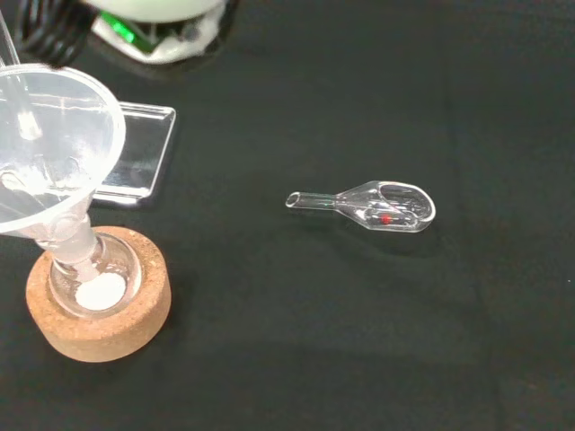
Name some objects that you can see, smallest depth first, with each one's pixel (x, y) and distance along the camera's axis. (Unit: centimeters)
glass weighing funnel: [63, 132]; 25.4 cm
glass weighing funnel: [375, 206]; 39.2 cm

